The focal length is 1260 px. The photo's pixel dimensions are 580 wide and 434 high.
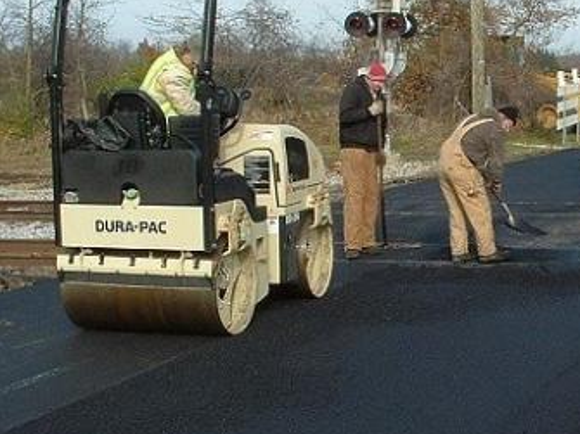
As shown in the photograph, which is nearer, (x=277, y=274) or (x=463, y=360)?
(x=463, y=360)

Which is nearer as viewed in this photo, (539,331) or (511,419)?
(511,419)

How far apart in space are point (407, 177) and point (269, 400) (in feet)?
48.5

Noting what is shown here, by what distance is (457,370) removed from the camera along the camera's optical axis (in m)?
6.97

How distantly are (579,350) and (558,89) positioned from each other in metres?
26.0

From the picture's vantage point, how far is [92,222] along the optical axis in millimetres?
7660

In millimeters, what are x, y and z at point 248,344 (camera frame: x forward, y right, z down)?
(7752, -252, 782)

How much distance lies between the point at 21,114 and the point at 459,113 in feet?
38.9

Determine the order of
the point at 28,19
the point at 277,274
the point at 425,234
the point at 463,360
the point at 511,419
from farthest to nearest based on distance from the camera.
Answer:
the point at 28,19
the point at 425,234
the point at 277,274
the point at 463,360
the point at 511,419

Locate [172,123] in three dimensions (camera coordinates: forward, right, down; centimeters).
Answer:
(800, -73, -58)

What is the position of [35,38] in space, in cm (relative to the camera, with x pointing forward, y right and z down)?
(3956, -771, -542)

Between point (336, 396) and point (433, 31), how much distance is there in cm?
3214

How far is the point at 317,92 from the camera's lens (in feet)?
113

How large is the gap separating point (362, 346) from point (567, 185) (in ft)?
38.4

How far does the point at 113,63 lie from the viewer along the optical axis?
38.0 meters

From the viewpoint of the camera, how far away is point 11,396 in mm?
6723

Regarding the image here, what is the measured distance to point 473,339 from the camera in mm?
7725

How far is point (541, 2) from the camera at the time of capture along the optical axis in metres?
39.7

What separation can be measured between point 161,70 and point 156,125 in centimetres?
72

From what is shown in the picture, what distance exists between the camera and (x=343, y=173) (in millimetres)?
11415

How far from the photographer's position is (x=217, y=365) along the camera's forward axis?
7252mm

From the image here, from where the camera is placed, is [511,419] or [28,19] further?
[28,19]

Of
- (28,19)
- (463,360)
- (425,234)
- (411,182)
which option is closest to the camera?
(463,360)
